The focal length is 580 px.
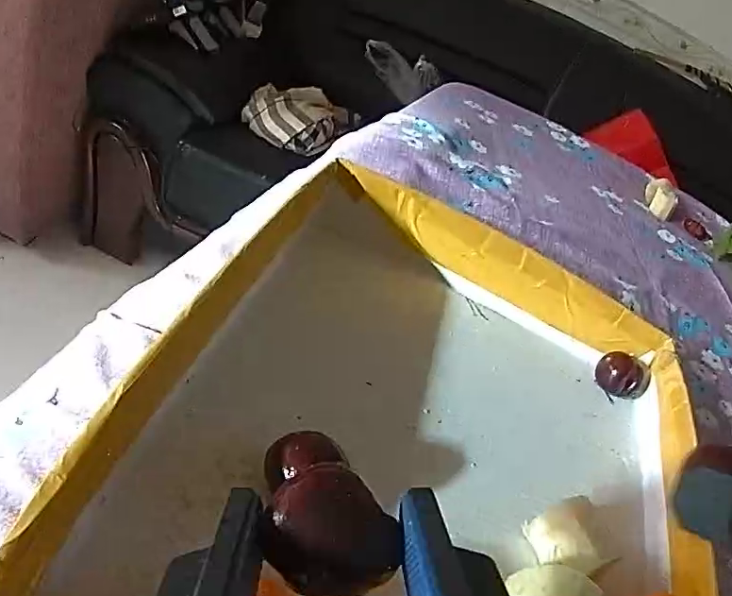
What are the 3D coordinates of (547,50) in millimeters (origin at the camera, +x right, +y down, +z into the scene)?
(479, -656, 1380)

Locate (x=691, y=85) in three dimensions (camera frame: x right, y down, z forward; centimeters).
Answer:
(91.0, -61.0, 136.4)

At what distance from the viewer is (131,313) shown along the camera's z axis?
24.2 cm

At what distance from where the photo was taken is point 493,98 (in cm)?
70.1

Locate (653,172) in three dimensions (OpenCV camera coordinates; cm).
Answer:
(59.5, -27.0, 108.4)

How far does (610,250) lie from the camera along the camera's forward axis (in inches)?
18.62

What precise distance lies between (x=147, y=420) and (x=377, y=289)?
0.483ft

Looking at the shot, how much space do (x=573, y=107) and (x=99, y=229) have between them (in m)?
1.249

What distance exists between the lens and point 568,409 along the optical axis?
0.287 metres

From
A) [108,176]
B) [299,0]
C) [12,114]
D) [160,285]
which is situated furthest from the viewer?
[299,0]

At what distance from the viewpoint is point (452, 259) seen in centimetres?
32.3

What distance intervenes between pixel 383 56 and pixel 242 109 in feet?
1.219

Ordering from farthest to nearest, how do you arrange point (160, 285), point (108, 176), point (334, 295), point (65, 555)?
point (108, 176), point (334, 295), point (160, 285), point (65, 555)

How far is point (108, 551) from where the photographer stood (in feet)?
0.497

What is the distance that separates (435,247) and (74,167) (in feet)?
4.084

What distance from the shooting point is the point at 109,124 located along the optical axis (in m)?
1.185

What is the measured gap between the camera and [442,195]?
424 mm

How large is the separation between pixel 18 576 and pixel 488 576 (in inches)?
4.45

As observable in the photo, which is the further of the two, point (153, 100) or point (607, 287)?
point (153, 100)

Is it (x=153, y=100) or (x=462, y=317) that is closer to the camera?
(x=462, y=317)

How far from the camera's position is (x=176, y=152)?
3.752ft

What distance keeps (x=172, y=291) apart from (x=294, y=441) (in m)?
0.110

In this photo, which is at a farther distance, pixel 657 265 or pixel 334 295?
pixel 657 265
